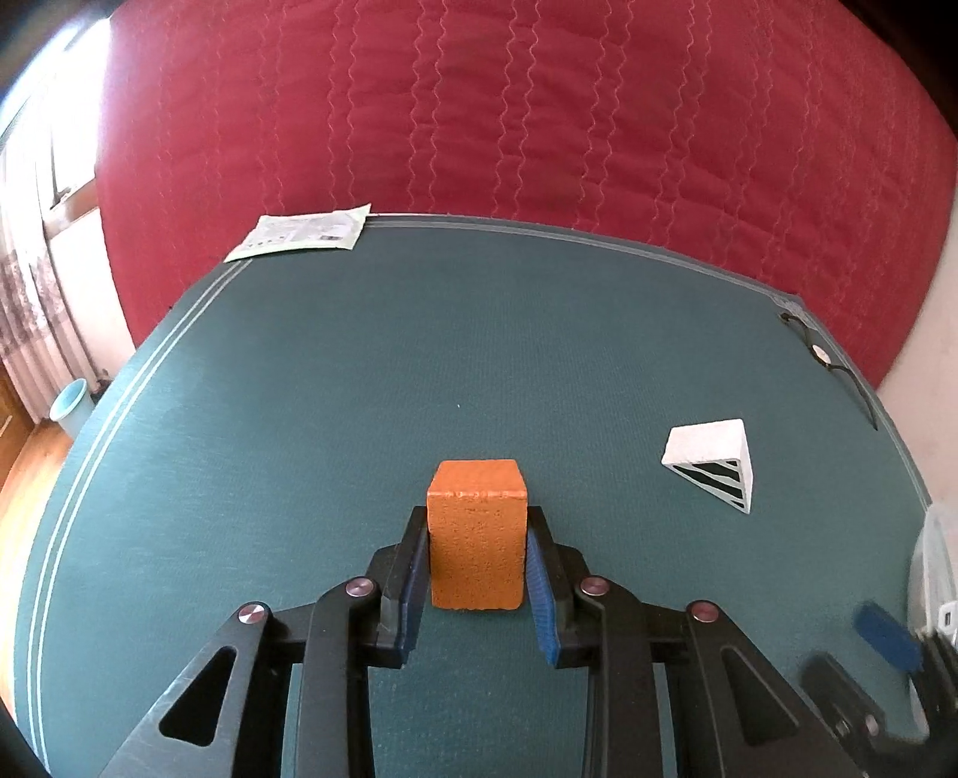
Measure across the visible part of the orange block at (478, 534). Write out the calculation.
True size ≈ 2.8 cm
Opposite edges: (430, 535), (525, 534)
Size in the image = √((525 − 430)² + (535 − 534)²) = 95 px
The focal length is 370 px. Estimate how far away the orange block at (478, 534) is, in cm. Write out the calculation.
Depth = focal length × true size ÷ size in the image = 370 × 2.8 ÷ 95 = 10.9 cm
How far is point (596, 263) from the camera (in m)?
0.316
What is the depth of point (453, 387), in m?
0.188
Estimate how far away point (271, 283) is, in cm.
25.0
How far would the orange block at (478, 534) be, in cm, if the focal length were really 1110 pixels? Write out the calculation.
Depth = focal length × true size ÷ size in the image = 1110 × 2.8 ÷ 95 = 32.7 cm
